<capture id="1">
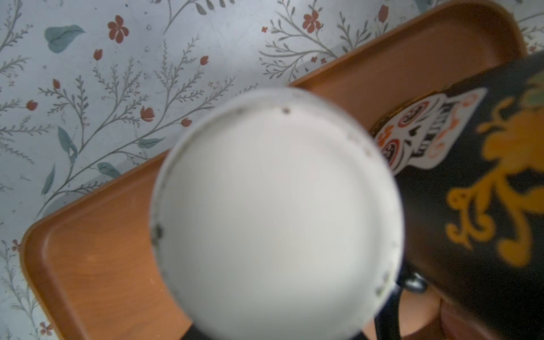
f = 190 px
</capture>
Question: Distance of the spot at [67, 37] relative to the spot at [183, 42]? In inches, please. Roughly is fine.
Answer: 4 inches

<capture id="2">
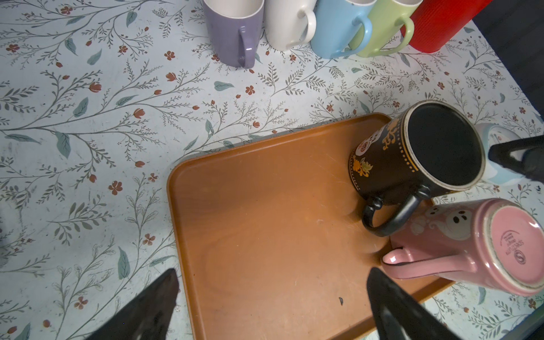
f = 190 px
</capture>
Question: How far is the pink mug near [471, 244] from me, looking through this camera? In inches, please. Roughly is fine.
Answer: 7 inches

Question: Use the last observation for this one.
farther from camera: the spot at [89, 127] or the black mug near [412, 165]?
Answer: the spot at [89, 127]

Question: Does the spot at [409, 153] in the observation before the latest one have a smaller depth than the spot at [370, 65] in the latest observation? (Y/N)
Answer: Y

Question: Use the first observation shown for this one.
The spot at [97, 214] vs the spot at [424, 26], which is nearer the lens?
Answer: the spot at [424, 26]

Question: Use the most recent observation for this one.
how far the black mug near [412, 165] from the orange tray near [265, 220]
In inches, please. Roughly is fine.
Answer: 7 inches

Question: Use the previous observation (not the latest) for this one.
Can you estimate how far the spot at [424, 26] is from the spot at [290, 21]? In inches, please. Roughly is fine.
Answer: 3 inches

